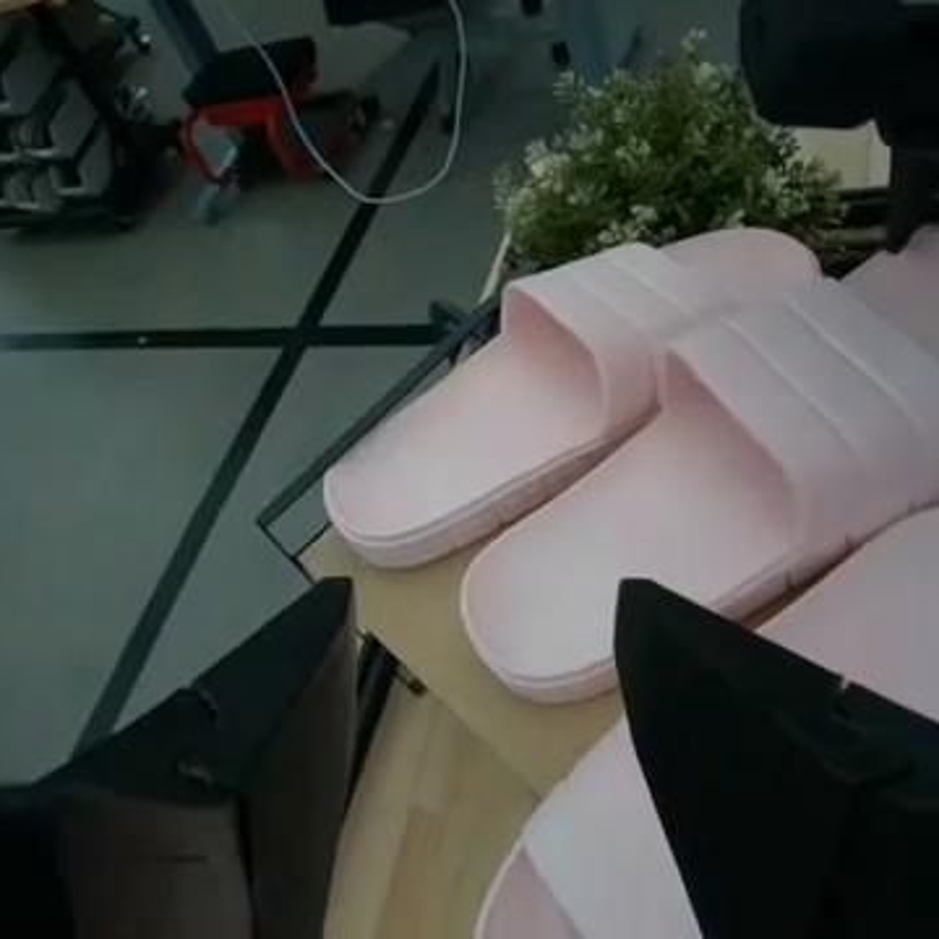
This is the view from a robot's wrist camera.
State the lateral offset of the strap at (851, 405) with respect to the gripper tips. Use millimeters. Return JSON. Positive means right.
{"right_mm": 149}

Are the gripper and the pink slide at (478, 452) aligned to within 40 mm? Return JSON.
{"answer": false}

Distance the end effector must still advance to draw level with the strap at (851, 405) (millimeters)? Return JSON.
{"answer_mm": 201}

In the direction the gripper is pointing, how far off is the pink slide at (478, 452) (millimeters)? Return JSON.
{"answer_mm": 272}

